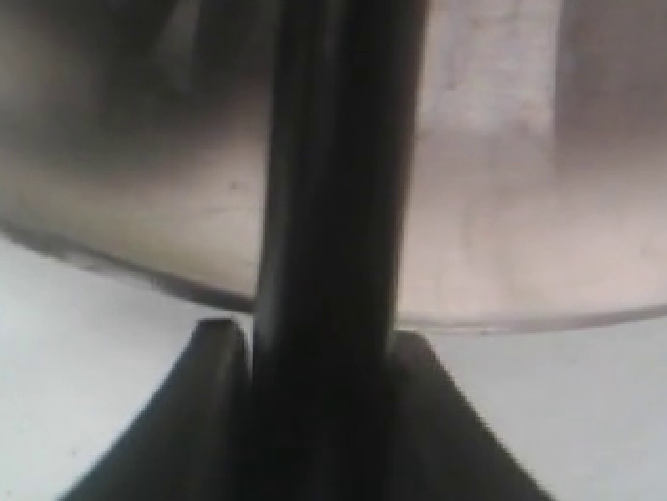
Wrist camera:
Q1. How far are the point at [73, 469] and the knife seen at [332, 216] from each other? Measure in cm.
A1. 7.7 cm

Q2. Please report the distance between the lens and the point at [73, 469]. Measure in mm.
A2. 152 mm

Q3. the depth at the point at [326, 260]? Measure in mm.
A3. 101 mm

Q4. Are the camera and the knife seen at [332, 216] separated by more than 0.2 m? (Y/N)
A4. N

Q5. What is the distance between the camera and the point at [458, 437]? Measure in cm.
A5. 9.9 cm

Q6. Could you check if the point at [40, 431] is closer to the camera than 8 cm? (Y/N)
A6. N

